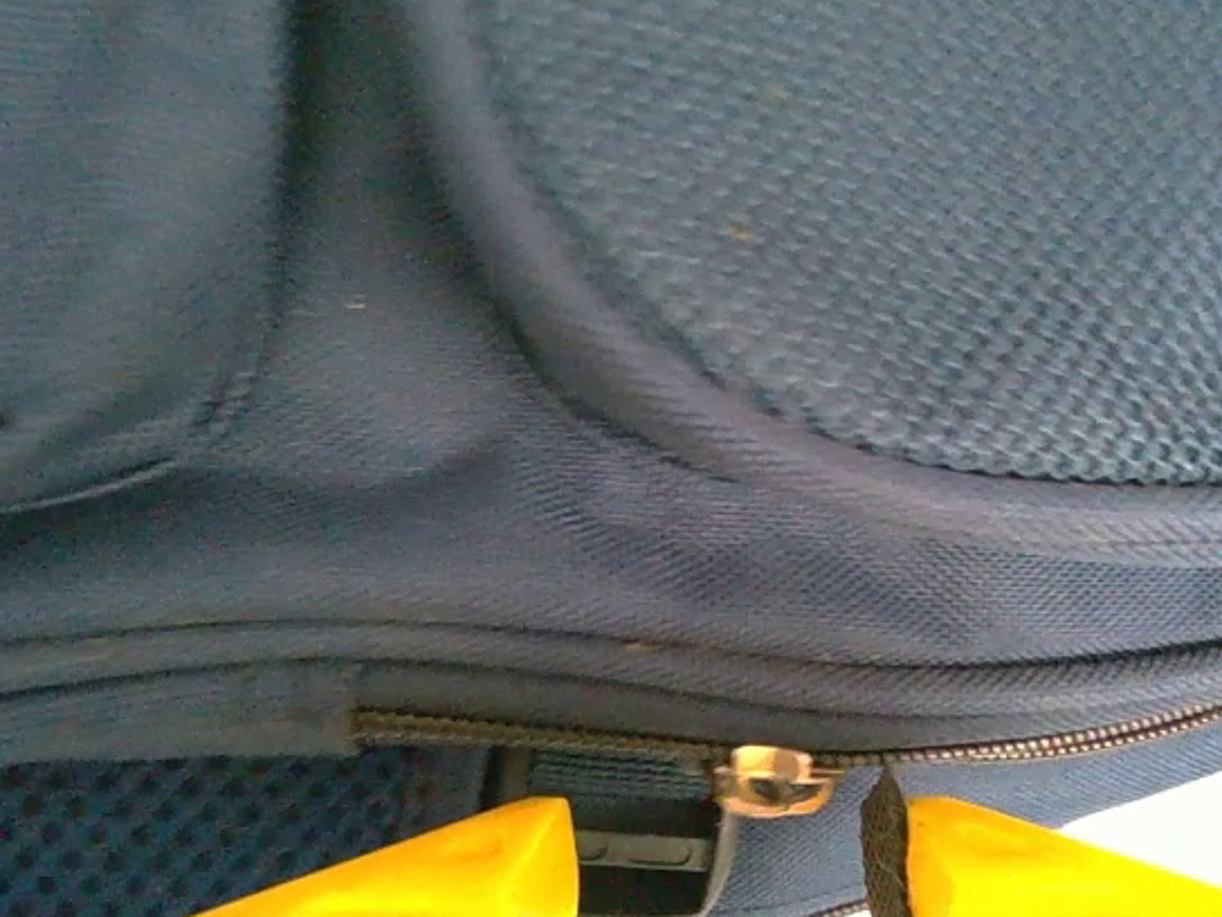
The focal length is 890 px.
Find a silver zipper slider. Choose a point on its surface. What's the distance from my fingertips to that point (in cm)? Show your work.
Where the fingertips would meet: pixel (736, 837), depth ≈ 9.3 cm
Silver zipper slider: pixel (771, 776), depth ≈ 10.4 cm
Ahead = object depth − fingertip depth = 10.4 − 9.3 = 1.1 cm
Right of the fingertips ≈ 0.4 cm
Down from the fingertips ≈ -0.3 cm
Distance = √(ahead² + right² + down²) = √(1.1² + 0.4² + (-0.3)²) = 1.2 cm
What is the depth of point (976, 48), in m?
0.09
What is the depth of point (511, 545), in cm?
9.0
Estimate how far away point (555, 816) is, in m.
0.09
